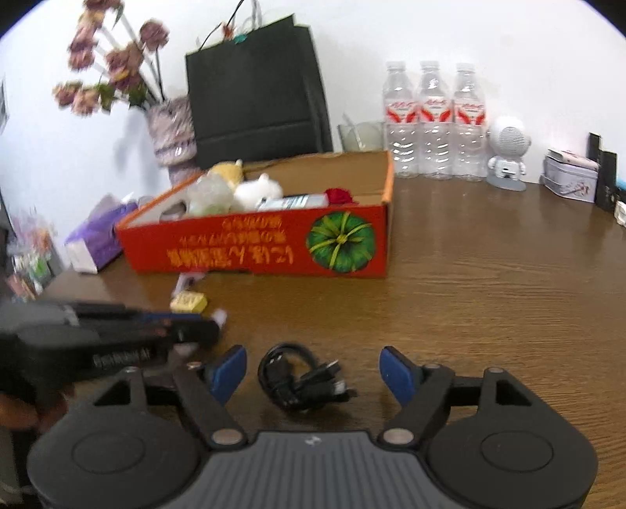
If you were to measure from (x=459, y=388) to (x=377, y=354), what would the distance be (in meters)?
0.109

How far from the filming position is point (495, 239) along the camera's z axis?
11.23 inches

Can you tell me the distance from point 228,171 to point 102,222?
0.754 ft

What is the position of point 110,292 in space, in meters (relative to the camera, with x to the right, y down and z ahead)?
(-0.273, 0.014, 0.321)

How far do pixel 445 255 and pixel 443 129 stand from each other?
11.87 inches

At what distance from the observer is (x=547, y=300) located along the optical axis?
0.193 meters

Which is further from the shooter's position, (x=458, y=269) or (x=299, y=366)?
(x=458, y=269)

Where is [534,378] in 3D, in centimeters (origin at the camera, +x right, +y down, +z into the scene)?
(14.4, 6.3, 14.2)

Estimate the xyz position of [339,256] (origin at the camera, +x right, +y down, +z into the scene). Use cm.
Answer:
(2.3, -2.2, 25.2)

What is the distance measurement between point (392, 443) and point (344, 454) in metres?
0.011

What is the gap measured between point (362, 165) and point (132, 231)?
0.333m

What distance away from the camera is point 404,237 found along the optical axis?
31.4 cm

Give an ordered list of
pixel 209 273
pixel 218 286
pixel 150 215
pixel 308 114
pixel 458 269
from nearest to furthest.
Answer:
pixel 458 269
pixel 218 286
pixel 209 273
pixel 150 215
pixel 308 114

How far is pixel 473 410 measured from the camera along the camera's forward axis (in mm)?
127

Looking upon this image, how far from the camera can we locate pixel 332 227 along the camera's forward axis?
0.236m

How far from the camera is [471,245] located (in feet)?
0.925

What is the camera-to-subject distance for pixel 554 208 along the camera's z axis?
34.0 cm

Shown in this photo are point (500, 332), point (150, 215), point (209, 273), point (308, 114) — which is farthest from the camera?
point (308, 114)

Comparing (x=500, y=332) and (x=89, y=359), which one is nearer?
(x=89, y=359)

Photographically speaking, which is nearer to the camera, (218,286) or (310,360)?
(310,360)

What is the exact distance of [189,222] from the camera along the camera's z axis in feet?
0.881

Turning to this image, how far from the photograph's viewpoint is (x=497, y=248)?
26.9 centimetres

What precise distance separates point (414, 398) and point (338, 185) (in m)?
0.411
